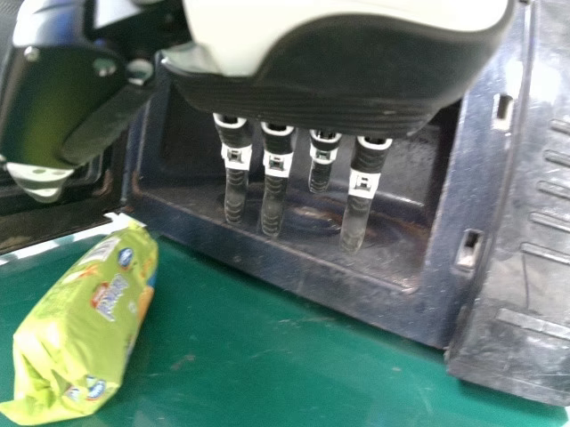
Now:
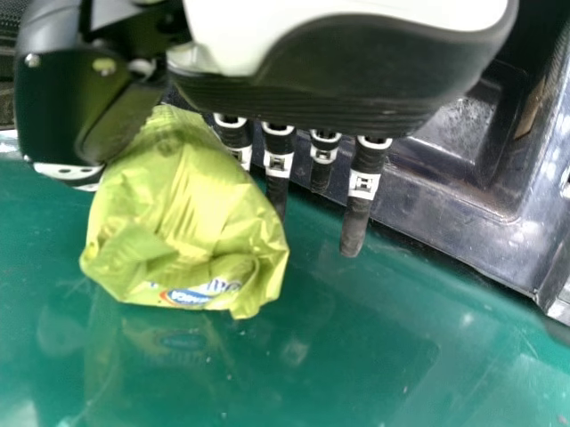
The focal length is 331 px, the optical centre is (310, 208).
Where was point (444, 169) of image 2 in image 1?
[395, 214]
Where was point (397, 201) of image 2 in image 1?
[315, 280]
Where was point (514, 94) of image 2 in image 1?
[453, 133]
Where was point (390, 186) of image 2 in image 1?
[307, 267]
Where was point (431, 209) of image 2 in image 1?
[343, 285]
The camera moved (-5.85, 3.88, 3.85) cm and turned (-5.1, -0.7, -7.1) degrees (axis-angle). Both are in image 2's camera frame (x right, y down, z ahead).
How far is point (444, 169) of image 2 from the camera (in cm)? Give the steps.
Match in image 1: (395, 214)
Lens distortion: too large to triangulate
Depth ≈ 46.0 cm
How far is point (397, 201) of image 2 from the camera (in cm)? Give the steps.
Match in image 1: (315, 280)
Lens distortion: small
With the camera's turn undone = (315, 280) rotated by (5.1, 0.7, 7.1) degrees = (312, 250)
Shift in x = 312 - 397 = -85 px
Pixels from centre = 312 - 310 = 2 px
Depth = (focal length * move right - pixels from centre * move ahead) / shift = (331 * (-5.85) - 2 * 3.85) / (-85) = (-1936.35 - 7.7) / (-85) = -1944.05 / (-85) = 22.9 cm
